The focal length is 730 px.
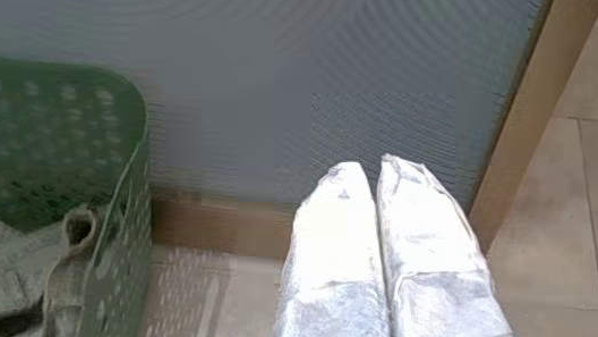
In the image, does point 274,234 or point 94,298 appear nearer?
point 94,298

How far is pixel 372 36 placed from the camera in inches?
25.88

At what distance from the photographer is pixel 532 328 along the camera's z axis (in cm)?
93.2

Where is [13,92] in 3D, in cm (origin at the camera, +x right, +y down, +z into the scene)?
(-30.2, -7.9, 78.3)

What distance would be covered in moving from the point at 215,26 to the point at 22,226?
43.7 cm

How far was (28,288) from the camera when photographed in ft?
2.72

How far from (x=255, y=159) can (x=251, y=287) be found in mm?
192

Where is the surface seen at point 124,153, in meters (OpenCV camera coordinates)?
(-0.196, -0.016, 0.826)

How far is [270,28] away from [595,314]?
0.60 m

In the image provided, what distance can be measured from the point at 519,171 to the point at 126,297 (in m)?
0.43

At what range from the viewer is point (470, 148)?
764mm

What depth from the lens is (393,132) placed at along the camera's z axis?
2.504ft

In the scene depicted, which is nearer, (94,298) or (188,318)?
(94,298)

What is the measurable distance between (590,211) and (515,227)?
0.398ft

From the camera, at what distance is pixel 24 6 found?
68.6 centimetres

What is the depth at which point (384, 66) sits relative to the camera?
68.7 centimetres

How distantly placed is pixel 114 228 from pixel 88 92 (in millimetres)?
161

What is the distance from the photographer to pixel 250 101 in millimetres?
753

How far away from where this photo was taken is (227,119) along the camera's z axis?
783 millimetres

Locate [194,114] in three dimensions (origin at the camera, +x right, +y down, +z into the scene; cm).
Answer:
(-11.1, -5.7, 78.4)
